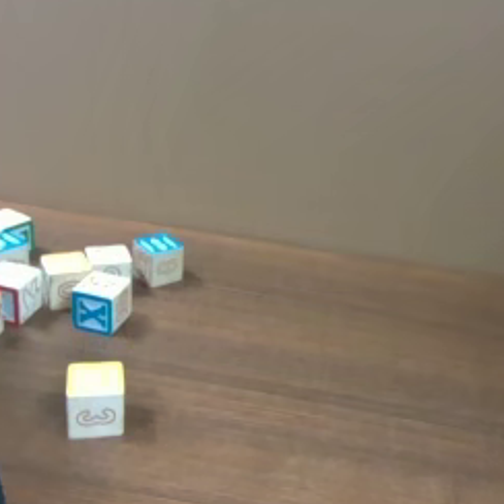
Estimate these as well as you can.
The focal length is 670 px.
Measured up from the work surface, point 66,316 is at 0 centimeters.
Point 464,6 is 23 centimeters above the work surface.
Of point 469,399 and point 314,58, point 469,399 is lower.
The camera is 26 centimeters above the work surface.
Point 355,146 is 10 centimeters above the work surface.
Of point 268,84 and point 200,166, point 268,84 is higher.
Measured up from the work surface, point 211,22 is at 19 centimeters.
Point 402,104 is 15 centimeters above the work surface.
